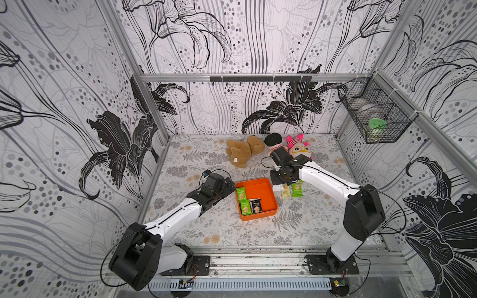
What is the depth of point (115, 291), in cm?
70.6
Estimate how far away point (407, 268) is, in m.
0.745
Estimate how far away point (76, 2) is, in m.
0.598
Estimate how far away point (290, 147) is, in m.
1.109
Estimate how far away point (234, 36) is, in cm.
81.1
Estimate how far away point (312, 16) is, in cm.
75.7
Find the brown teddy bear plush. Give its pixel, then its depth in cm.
(240, 153), 101.2 cm
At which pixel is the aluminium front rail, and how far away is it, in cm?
(254, 260), 76.9 cm
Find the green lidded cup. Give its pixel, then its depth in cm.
(375, 131), 82.9 cm
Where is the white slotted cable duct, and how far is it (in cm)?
(285, 284), 71.3 cm
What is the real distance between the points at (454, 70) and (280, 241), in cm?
87.0
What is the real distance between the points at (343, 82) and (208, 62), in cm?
71.5
